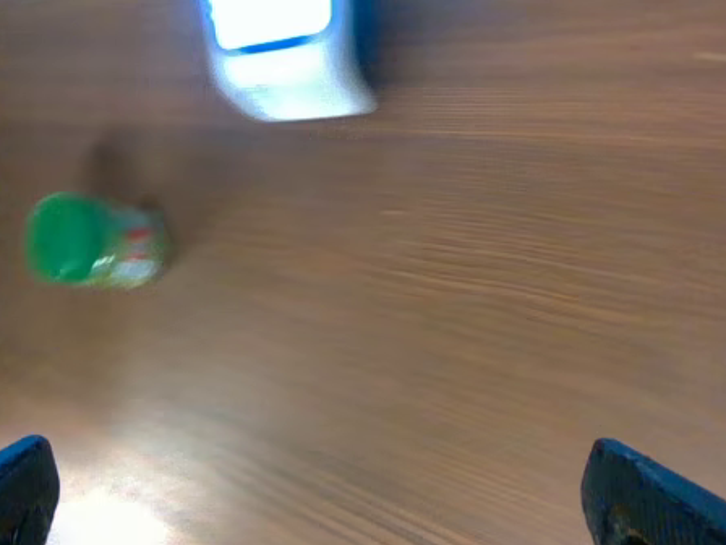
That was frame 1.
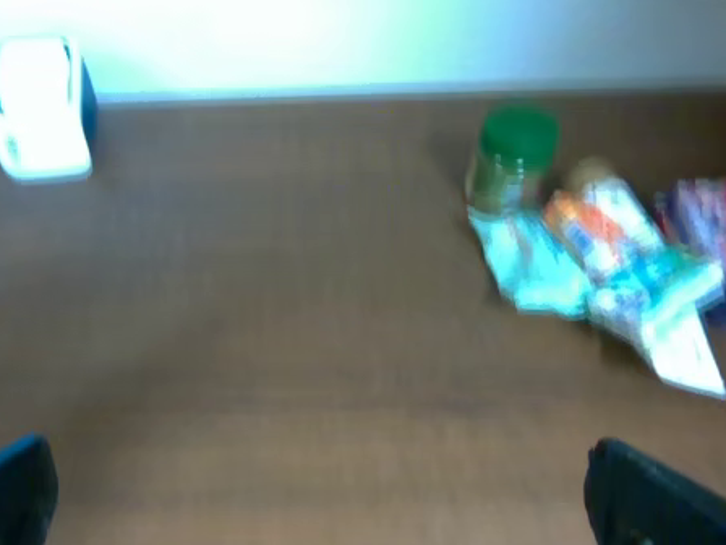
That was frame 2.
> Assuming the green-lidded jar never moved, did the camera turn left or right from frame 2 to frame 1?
Right
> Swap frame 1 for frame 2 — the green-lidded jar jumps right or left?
Right
